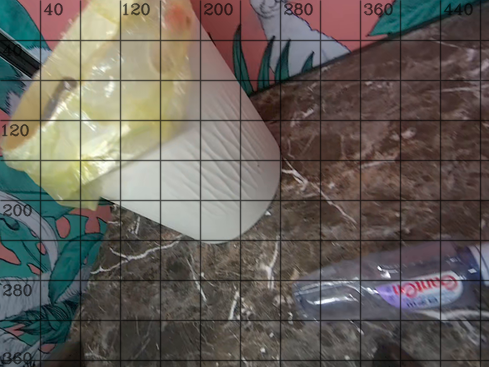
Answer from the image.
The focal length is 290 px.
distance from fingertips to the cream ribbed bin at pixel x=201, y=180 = 26.2cm
